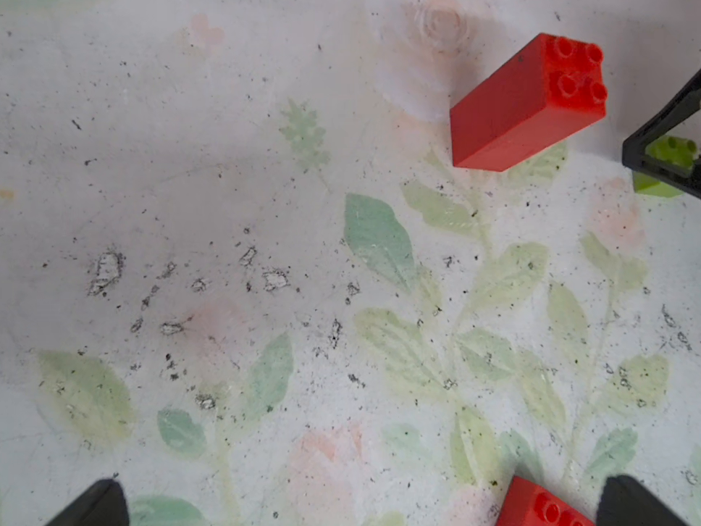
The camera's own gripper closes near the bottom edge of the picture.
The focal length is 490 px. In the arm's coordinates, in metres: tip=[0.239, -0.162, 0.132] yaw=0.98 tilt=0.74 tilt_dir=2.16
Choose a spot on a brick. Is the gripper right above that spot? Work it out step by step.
Brick: pixel (541, 97)
Going straight down, the gripper lands at: (276, 415)
Error right in the image ≈ 0.096 m
Error up in the image ≈ 0.123 m
Image right, in the arm's axes = (cos(yaw), sin(yaw)) = (cos(0.98), sin(0.98)) = (0.557, 0.830)
Image up, in the arm's axes = (-sin(yaw), cos(yaw)) = (-0.830, 0.557)
Move = error right × image right + error up × image up = 0.096 × (0.557, 0.830) + 0.123 × (-0.830, 0.557) = (-0.049, 0.148) m
Target = tip + move = (0.239, -0.162) + (-0.049, 0.148) = (0.190, -0.014) m
Distance to move = √((-0.049)² + 0.148²) = 0.156 m
Lined up (within 0.02 m)? 0.156 ≥ 0.02, so no
